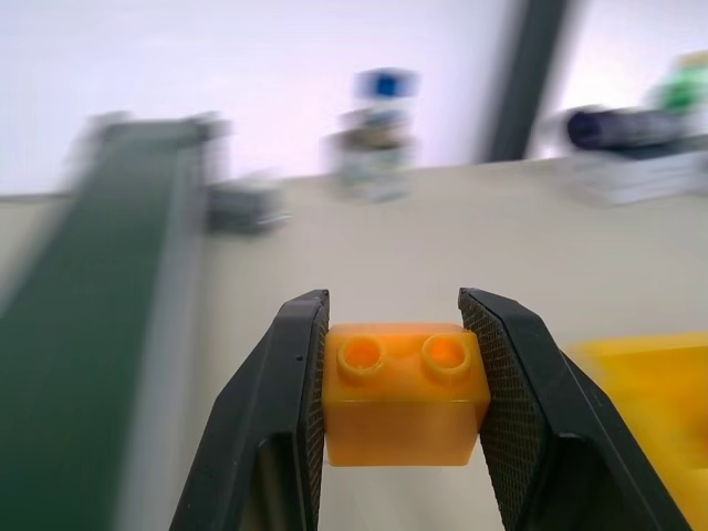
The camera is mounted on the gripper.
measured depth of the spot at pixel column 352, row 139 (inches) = 20.5
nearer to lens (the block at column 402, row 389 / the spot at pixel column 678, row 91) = block at column 402, row 389
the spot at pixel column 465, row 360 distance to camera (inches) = 3.2
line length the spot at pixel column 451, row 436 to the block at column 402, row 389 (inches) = 0.6
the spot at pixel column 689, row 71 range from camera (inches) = 26.1
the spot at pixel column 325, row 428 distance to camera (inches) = 3.2
